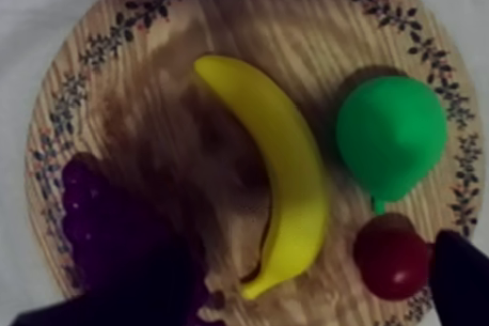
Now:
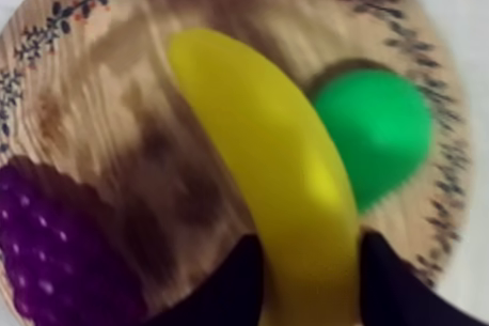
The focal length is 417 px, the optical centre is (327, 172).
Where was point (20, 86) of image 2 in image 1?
[85, 88]
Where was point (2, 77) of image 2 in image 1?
[67, 80]
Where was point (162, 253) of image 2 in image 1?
[216, 241]
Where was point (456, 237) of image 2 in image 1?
[474, 222]
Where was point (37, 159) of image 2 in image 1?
[101, 156]
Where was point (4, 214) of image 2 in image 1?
[74, 205]
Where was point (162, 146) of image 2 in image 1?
[219, 144]
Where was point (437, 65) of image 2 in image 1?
[451, 69]
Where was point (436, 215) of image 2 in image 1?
[457, 202]
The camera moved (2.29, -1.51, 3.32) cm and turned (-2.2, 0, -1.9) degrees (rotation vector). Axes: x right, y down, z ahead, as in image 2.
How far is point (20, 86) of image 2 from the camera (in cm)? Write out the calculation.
Match in image 1: (85, 88)
Lens distortion: too large to triangulate
Depth: about 16.8 cm
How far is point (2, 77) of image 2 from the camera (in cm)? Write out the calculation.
Match in image 1: (67, 80)
Lens distortion: too large to triangulate
Depth: about 16.2 cm
